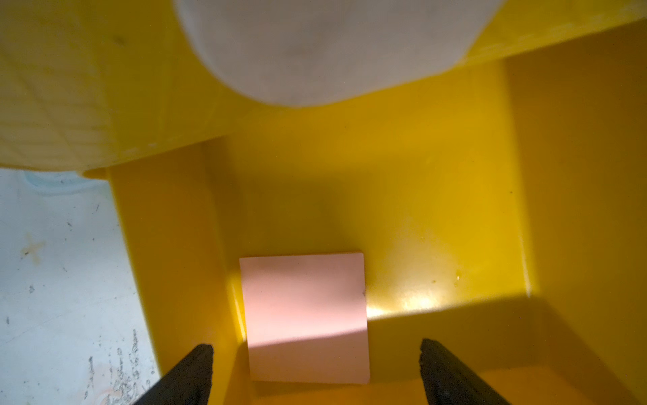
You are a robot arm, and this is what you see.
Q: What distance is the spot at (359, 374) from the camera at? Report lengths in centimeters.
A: 14.0 cm
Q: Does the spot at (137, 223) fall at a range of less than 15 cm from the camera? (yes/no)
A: yes
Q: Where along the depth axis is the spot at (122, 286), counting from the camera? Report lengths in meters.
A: 0.163 m
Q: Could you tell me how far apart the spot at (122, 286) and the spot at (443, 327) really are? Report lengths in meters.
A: 0.217 m
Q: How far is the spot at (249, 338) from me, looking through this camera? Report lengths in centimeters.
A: 15.0 cm
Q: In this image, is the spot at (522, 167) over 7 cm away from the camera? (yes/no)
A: yes
